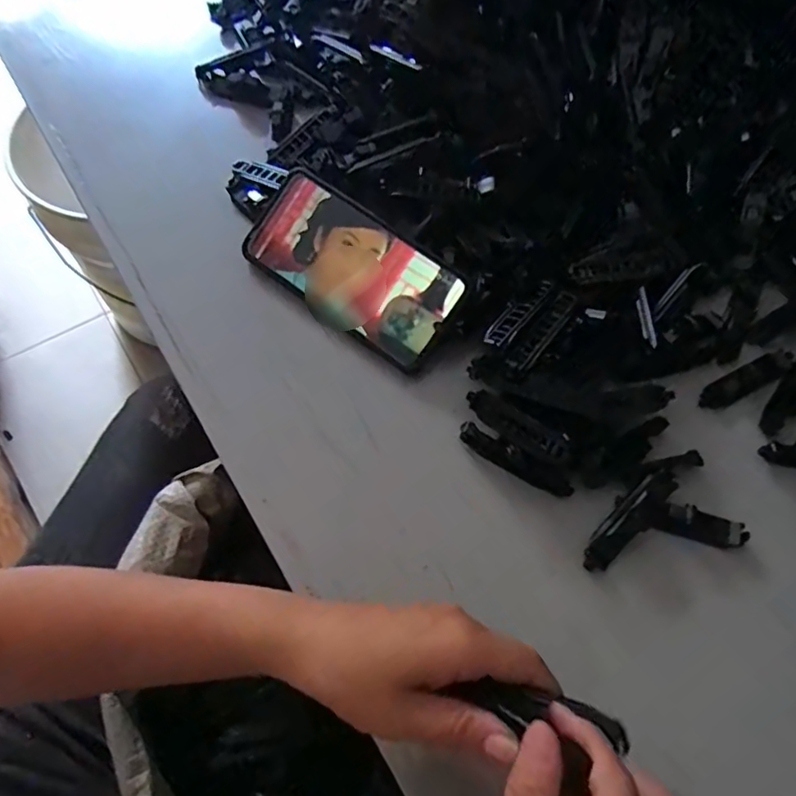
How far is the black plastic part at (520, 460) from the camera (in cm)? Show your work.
Edge pixels: (460, 430), (572, 494)
Real size across the view ≈ 8.5 cm
Size in pixels = √((572 − 460)² + (494 − 430)²) = 129 px
Focal length ≈ 590 px
Distance from the camera = focal length × real size / size in pixels = 590 × 8.5 / 129 = 38.9 cm
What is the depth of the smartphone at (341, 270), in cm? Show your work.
Edge pixels: (265, 212), (444, 337)
Real size across the view ≈ 16.0 cm
Size in pixels = √((444 − 265)² + (337 − 212)²) = 218 px
Distance from the camera = focal length × real size / size in pixels = 590 × 16.0 / 218 = 43.3 cm
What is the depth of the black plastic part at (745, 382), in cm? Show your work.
Edge pixels: (698, 405), (792, 354)
Real size across the view ≈ 7.8 cm
Size in pixels = √((792 − 698)² + (405 − 354)²) = 107 px
Distance from the camera = focal length × real size / size in pixels = 590 × 7.8 / 107 = 43.0 cm
